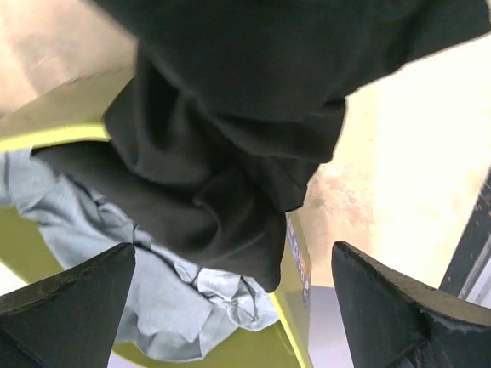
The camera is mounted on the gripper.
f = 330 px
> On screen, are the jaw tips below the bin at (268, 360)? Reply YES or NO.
NO
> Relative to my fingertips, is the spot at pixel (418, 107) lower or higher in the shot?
higher
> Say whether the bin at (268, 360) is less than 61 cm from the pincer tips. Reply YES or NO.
YES
